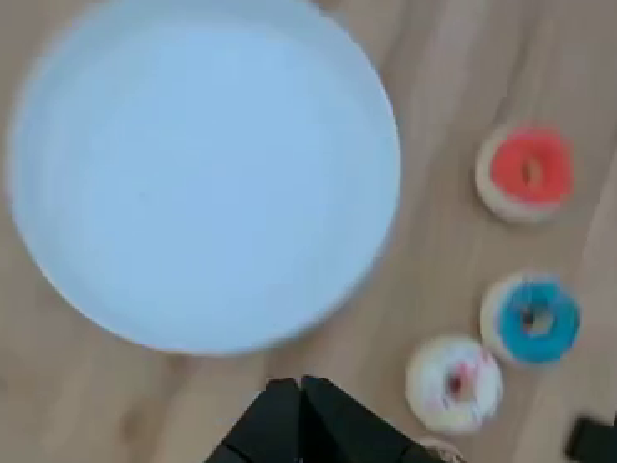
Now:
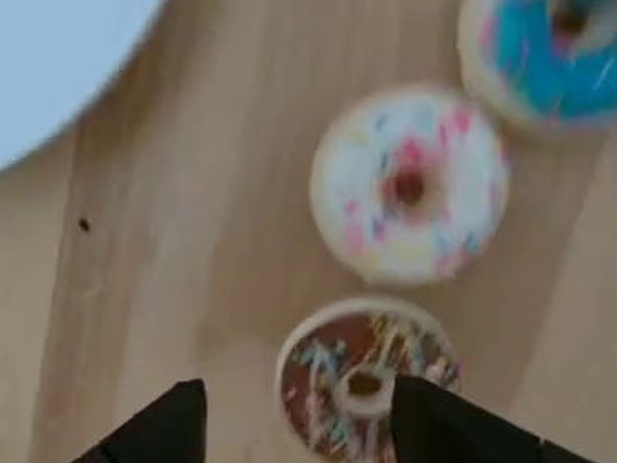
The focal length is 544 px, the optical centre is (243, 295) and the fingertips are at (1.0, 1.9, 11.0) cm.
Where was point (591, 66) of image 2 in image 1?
[539, 340]
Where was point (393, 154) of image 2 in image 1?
[453, 368]
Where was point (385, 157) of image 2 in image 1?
[449, 369]
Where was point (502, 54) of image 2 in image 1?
[501, 330]
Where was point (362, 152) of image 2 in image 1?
[437, 365]
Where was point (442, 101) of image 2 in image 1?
[475, 346]
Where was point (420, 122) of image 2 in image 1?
[467, 355]
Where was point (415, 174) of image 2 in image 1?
[461, 379]
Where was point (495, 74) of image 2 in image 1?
[498, 338]
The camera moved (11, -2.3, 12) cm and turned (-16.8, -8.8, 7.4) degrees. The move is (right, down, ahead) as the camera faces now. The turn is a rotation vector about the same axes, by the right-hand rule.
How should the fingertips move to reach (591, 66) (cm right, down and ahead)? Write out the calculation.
Same point in image 1: (539, 340)
Lens distortion: small
With the camera's turn undone = (539, 340) rotated by (16.8, 8.8, -7.4) degrees = (663, 124)
Disparity in x = 663 − 591 = 72 px
Pixels from centre = 663 − 243 = 420 px
Depth = (focal length × move right − pixels from centre × move ahead) ÷ disparity = (544 × 11 − 420 × 12) ÷ 72 = (5984 − 5040) ÷ 72 = 944 ÷ 72 = 13.1 cm
Right of the camera = (x − centre x) × depth ÷ focal length = (591 − 243) × 13.1 ÷ 544 = 8.4 cm
Down from the camera = (y − centre y) × depth ÷ focal length = (66 − 295) × 13.1 ÷ 544 = -5.5 cm
Offset = (right, down, depth) − fingertips = (8.4, -5.5, 13.1) − (1.0, 1.9, 11.0) = (7.4, -7.4, 2.1) cm
Between the fingers? no
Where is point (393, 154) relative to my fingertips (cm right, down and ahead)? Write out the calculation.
Same point in image 1: (453, 368)
Lens distortion: small
With the camera's turn undone = (453, 368) rotated by (16.8, 8.8, -7.4) degrees = (557, 171)
Disparity in x = 557 − 393 = 164 px
Pixels from centre = 557 − 243 = 314 px
Depth = (focal length × move right − pixels from centre × move ahead) ÷ disparity = (544 × 11 − 314 × 12) ÷ 164 = (5984 − 3768) ÷ 164 = 2216 ÷ 164 = 13.5 cm
Right of the camera = (x − centre x) × depth ÷ focal length = (393 − 243) × 13.5 ÷ 544 = 3.7 cm
Down from the camera = (y − centre y) × depth ÷ focal length = (154 − 295) × 13.5 ÷ 544 = -3.5 cm
Offset = (right, down, depth) − fingertips = (3.7, -3.5, 13.5) − (1.0, 1.9, 11.0) = (2.7, -5.4, 2.5) cm
Between the fingers? no
